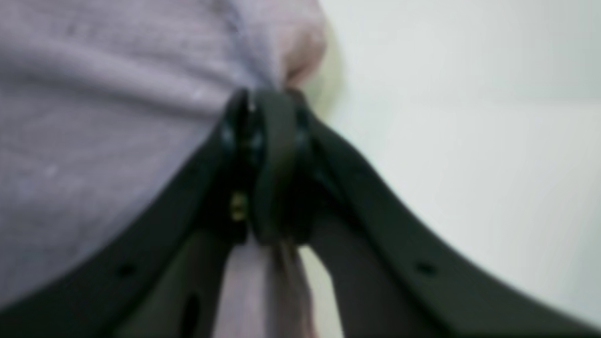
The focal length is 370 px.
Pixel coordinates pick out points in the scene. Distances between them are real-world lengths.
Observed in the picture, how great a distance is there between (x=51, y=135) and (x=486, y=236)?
164 mm

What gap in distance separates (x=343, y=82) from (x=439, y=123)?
4.0 centimetres

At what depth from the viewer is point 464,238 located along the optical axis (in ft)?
0.477

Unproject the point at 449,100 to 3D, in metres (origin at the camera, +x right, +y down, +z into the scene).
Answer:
(0.056, -0.026, 0.141)

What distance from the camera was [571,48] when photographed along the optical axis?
14.5cm

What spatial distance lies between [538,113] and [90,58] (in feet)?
0.551

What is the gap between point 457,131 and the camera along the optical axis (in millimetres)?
142

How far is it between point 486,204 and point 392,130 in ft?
0.152

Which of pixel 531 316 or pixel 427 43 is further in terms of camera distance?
pixel 427 43

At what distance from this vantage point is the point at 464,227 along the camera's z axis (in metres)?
0.145

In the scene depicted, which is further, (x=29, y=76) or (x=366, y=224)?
(x=29, y=76)

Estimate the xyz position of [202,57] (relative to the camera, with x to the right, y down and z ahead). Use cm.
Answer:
(-3.4, -3.9, 12.4)

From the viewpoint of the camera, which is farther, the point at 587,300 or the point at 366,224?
the point at 587,300

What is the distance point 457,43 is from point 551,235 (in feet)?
0.273

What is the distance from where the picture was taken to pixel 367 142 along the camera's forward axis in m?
0.139

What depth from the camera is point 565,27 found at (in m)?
0.144

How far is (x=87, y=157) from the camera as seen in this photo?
124 mm

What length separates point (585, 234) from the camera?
0.151 metres

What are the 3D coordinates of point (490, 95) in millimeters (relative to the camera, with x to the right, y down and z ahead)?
(72, -29, 143)

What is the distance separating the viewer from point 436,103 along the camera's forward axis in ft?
0.462

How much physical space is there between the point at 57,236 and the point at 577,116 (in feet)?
0.650
